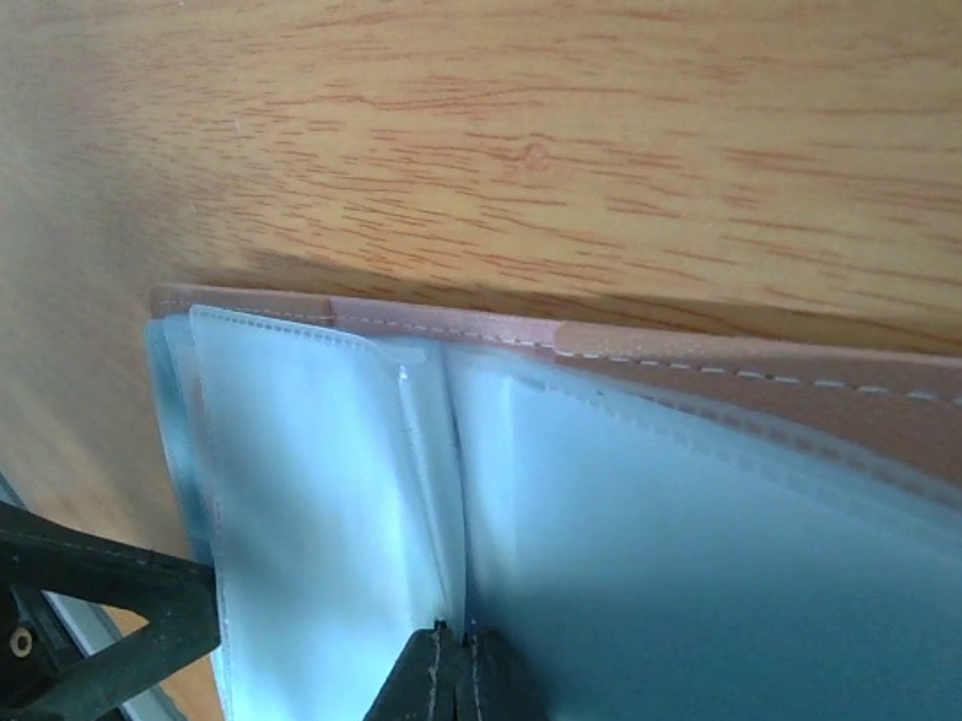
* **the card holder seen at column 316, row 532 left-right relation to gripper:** left
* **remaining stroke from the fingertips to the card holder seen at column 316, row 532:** 0.015 metres
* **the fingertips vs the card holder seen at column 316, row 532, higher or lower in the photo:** lower
